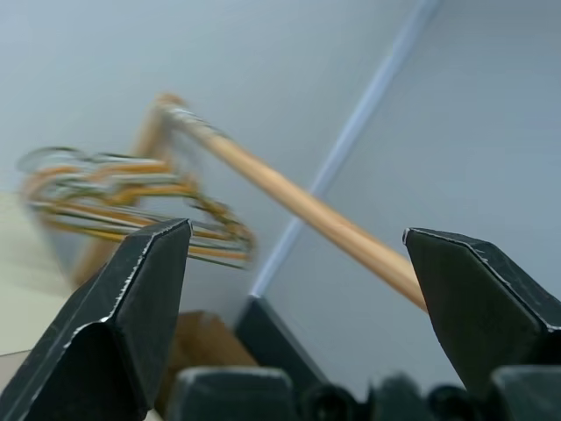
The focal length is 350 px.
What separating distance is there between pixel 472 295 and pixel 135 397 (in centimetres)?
7.2

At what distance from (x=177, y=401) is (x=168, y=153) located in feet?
1.62

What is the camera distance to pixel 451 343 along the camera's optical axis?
0.08 m

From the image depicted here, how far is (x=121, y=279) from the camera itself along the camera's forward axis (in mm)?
65

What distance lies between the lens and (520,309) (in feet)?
0.20

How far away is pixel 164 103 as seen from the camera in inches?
19.23

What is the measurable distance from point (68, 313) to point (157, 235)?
0.03 m

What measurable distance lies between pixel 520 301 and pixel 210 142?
0.39 metres

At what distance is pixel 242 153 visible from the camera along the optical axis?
1.299 ft

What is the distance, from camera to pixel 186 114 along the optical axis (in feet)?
1.55

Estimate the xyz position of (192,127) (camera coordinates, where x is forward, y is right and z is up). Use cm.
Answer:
(45.1, -10.9, 10.5)

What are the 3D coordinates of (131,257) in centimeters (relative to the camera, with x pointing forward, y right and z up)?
(7.1, -3.0, -1.0)

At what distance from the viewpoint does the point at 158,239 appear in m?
0.08

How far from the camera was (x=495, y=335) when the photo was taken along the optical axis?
0.225 feet

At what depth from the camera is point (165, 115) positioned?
1.625 feet

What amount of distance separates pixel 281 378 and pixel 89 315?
3.4 centimetres

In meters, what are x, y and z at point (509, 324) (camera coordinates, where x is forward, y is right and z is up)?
(0.065, 0.044, -0.022)
